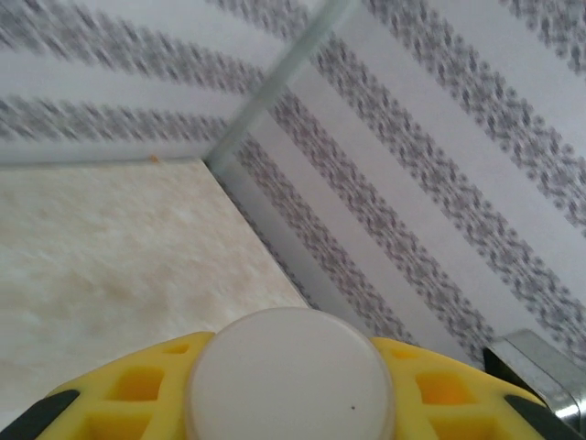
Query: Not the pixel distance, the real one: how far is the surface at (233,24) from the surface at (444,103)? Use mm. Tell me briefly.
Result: About 367 millimeters.
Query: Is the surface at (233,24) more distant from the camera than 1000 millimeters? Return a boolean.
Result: False
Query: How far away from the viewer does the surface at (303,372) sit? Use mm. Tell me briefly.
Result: Close to 66 millimeters.
